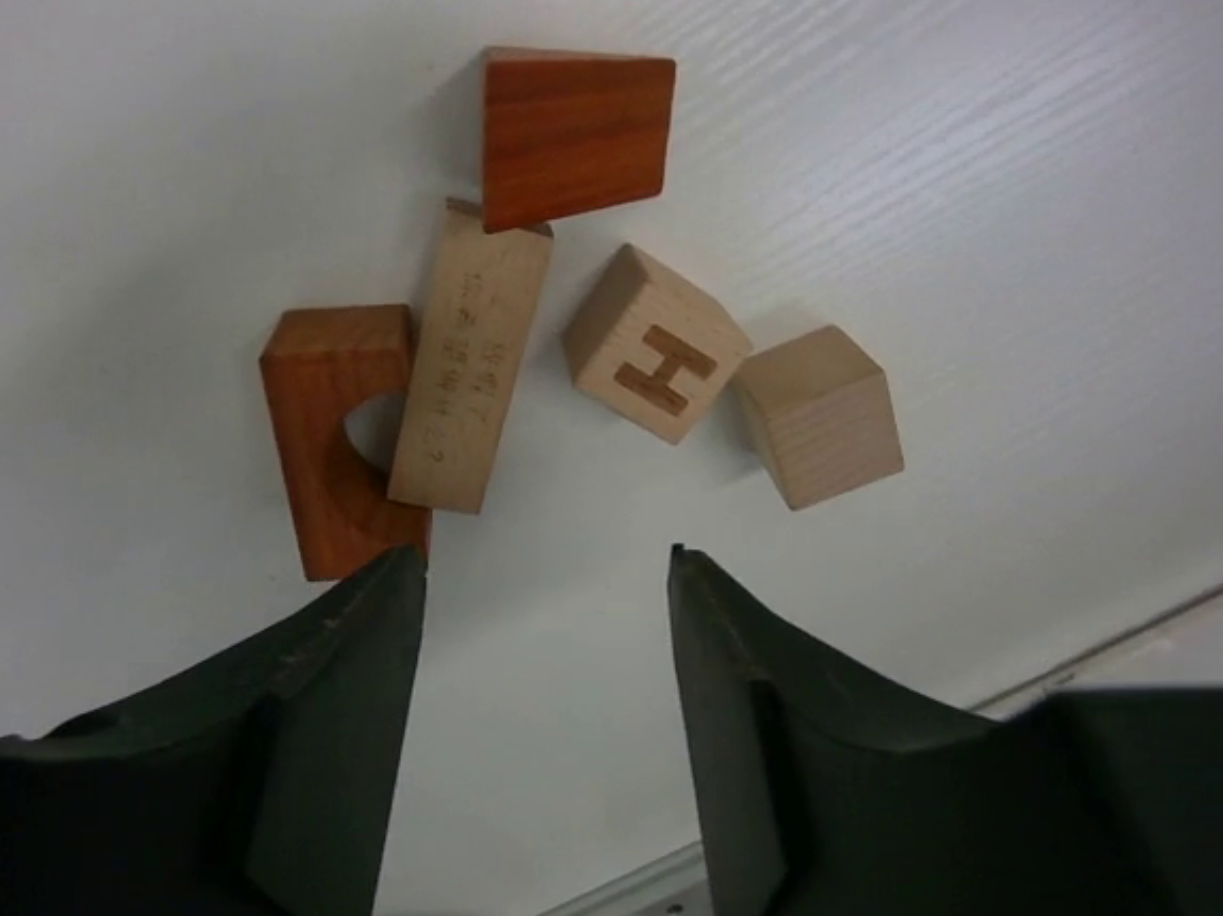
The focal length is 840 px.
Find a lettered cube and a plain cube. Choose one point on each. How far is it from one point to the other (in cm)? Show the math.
Lettered cube: pixel (653, 350), depth ≈ 18.1 cm
Plain cube: pixel (814, 395), depth ≈ 19.1 cm
Difference across the image ≈ 3.9 cm
Depth difference = 19.1 − 18.1 = 1.0 cm
Distance = √(difference across the image² + depth difference²) = √(3.9² + 1.0²) = 4.0 cm
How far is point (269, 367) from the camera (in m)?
0.174
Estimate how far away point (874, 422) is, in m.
0.196
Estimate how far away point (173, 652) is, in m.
0.242
